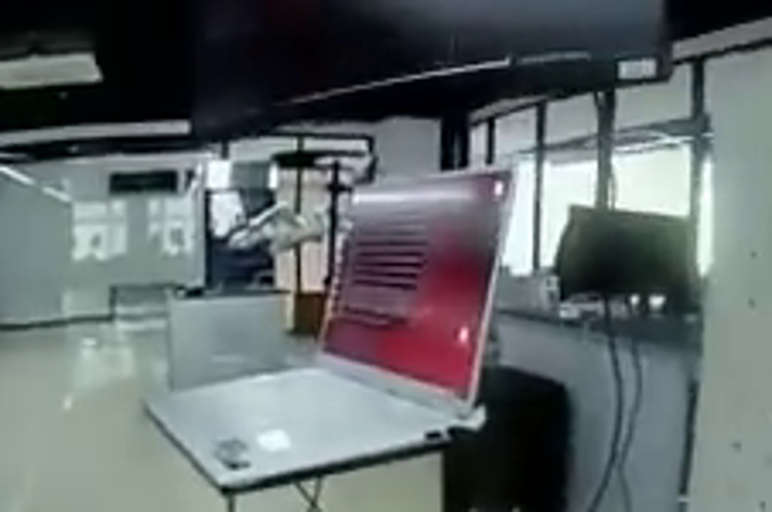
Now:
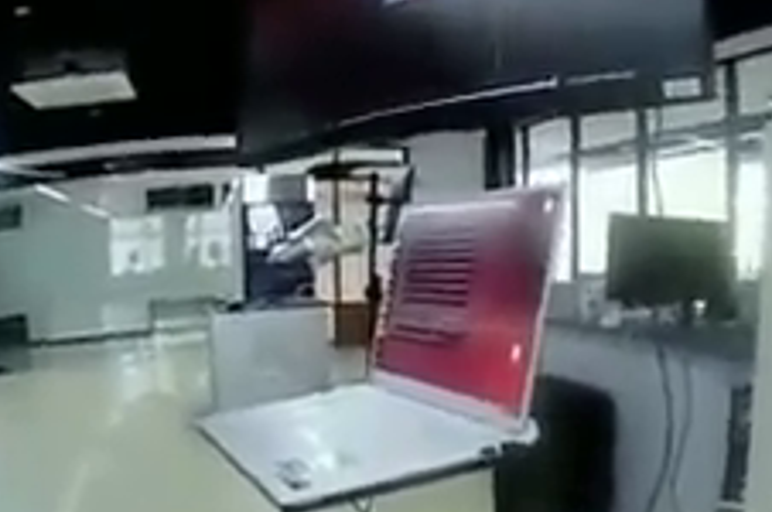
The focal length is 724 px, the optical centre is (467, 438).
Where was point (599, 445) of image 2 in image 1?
[553, 437]
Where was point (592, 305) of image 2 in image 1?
[551, 297]
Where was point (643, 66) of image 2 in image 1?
[600, 48]
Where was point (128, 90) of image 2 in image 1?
[94, 72]
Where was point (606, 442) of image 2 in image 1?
[560, 433]
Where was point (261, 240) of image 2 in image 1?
[222, 227]
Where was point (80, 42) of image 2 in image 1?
[47, 23]
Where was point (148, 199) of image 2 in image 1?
[112, 183]
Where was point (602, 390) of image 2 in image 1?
[558, 382]
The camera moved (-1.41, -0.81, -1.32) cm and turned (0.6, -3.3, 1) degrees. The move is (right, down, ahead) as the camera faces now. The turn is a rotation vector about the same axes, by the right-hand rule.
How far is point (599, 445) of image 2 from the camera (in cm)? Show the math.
Same point in image 1: (553, 437)
Lens distortion: small
With the camera's turn undone = (553, 437) rotated by (-0.6, 3.3, -1) degrees = (596, 443)
Parallax in x = 596 − 599 = -3 px, too small to triangulate
Estimated depth ≈ 261.9 cm
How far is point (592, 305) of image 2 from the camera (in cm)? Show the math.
Same point in image 1: (551, 297)
Lens distortion: small
With the camera's turn undone = (551, 297) rotated by (-0.6, 3.3, -1) degrees = (591, 302)
Parallax in y = 302 − 305 = -3 px, too small to triangulate
Estimated depth ≈ 302.6 cm
